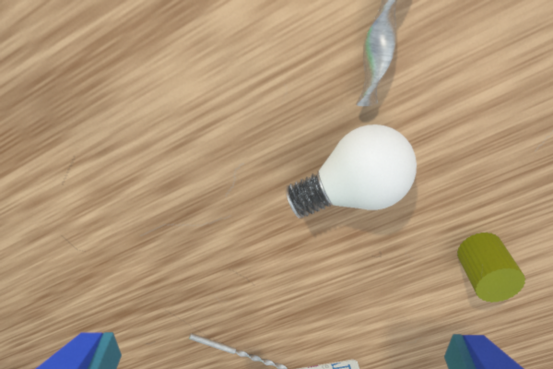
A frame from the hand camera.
Input: Report the distance the cap at (x=490, y=267) lies ahead of the fingertips along the gripper's heading. Use a full sentence.
Output: Depth-wise, along the approach, the cap at (x=490, y=267) lies in front of the fingers by 2.3 inches.
Input: Compute the distance along the gripper's forward axis from the finger tips to the bulb at (x=358, y=173). Use a full sentence.
Output: Counting only the direction the gripper points, the bulb at (x=358, y=173) is ahead of the jaw tips by 2.0 inches.
Input: Pick whichever of the drill bit at (x=233, y=351) and pixel (x=413, y=5) is closer to the fingertips. Use a full sentence.
Output: The fingertips lie closer to one of the drill bit at (x=233, y=351) and pixel (x=413, y=5): pixel (x=413, y=5).
Input: How much lateral travel brings the tool tip in line with the cap at (x=490, y=267)? Use a full sentence.
Output: Measured left/right from the fingertips, the cap at (x=490, y=267) sits 3.2 inches right.
Input: How long is a straight line from the fingertips to pixel (x=306, y=62)? Use a full sentence.
Output: Right now, pixel (x=306, y=62) is 3.6 inches from the gripper tips.
Input: left or right of the jaws: the bulb at (x=358, y=173)
Use a full sentence.
Output: The bulb at (x=358, y=173) lies to the gripper's right.
